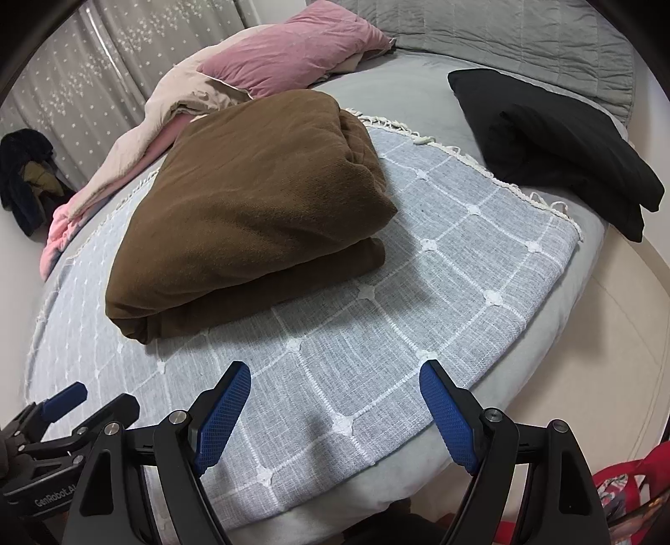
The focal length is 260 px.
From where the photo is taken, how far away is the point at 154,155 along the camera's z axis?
615 millimetres

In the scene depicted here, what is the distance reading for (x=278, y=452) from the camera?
151mm

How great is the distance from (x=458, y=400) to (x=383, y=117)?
1.341 feet

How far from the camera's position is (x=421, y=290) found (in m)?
0.189

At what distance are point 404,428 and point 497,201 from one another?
8.79 inches

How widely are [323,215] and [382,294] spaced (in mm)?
81

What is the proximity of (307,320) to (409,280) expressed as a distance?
0.085 m

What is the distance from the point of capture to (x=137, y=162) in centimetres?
59.4

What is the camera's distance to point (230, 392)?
0.301ft

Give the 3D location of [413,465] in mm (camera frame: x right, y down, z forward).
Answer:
(50, 112, 133)

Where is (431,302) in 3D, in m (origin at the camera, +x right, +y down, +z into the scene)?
(0.070, 0.008, 0.182)

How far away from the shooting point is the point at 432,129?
0.299 meters

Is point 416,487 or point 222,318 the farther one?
point 222,318

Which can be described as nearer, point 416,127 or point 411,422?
point 411,422

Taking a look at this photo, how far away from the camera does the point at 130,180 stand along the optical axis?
61.0cm

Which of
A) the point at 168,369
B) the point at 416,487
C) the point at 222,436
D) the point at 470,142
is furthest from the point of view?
the point at 470,142

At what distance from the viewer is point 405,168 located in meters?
0.265

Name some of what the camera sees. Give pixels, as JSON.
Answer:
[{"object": "brown garment", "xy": [251, 226]}, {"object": "grey quilted headboard", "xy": [523, 37]}, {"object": "red bag", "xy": [628, 491]}, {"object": "pink pillow", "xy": [292, 50]}, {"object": "folded black garment", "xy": [557, 146]}]
